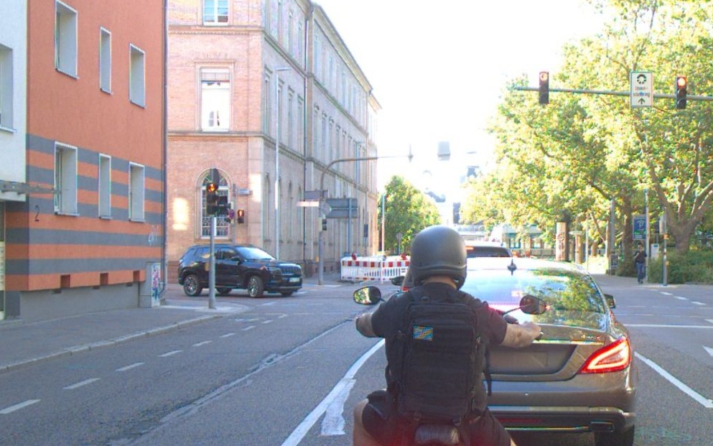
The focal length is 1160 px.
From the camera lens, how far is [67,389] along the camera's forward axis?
44.5 ft

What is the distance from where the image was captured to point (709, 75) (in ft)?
156

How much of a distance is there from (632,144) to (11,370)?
1688 inches

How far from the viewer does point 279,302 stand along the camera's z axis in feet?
113

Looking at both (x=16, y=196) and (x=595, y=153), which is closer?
(x=16, y=196)

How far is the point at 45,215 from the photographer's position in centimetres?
2353

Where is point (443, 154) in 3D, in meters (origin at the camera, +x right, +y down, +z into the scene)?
(3.87, -2.94, 51.85)

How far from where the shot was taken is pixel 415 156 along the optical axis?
52009mm

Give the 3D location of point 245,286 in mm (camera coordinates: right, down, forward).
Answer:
(-3512, 1971, 37967)

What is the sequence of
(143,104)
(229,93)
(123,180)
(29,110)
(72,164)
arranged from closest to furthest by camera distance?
(29,110), (72,164), (123,180), (143,104), (229,93)

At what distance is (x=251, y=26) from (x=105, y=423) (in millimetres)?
39452

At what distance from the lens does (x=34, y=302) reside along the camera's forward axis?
2337 centimetres

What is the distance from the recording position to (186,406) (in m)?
12.2

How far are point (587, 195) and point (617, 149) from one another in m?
16.1

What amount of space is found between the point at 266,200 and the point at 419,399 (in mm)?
46749

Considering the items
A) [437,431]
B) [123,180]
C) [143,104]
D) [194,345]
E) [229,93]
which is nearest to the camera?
[437,431]

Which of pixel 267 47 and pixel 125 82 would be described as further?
pixel 267 47

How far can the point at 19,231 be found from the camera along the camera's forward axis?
22.8 meters

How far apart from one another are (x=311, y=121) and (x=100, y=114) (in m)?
34.9

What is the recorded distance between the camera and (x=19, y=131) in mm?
22400

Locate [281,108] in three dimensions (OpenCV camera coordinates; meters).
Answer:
(-3.43, -5.07, 54.59)

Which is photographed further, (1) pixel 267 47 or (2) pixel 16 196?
(1) pixel 267 47

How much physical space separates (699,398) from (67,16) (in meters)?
17.7
